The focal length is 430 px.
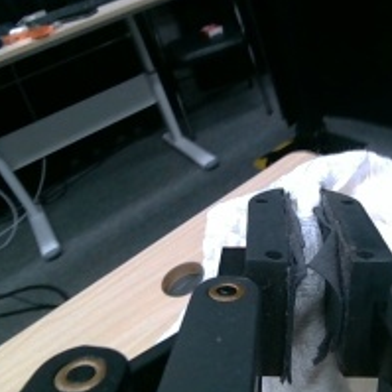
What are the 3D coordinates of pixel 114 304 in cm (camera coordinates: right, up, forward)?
(-8.3, -11.4, 46.6)

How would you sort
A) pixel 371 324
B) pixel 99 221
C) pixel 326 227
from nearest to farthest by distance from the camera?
pixel 371 324
pixel 326 227
pixel 99 221

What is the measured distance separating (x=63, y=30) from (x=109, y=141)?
35.77 inches

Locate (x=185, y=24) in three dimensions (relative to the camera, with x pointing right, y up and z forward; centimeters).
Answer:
(-4.3, 89.0, 227.2)

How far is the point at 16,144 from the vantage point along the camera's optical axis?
1.92 metres

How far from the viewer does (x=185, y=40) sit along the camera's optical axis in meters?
2.23

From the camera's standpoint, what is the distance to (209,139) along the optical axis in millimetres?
2208

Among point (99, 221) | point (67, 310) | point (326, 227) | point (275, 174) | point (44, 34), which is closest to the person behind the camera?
point (326, 227)

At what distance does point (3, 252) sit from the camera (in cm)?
190.5

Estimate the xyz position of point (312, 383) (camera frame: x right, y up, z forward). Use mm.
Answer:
(23, -38, 83)

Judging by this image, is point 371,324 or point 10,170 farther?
point 10,170

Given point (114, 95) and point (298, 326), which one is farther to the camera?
point (114, 95)

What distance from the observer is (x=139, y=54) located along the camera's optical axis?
2001mm

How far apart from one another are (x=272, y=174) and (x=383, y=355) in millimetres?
507

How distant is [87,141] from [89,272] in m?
0.95

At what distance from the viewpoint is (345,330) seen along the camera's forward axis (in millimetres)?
73

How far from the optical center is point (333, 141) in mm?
1606

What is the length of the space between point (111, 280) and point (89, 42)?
5.431ft

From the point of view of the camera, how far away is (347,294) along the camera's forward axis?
0.07 metres

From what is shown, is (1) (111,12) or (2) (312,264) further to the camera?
(1) (111,12)

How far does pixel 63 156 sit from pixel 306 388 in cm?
230.1

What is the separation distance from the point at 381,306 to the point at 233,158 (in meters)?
1.91

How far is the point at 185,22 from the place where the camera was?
226.7cm
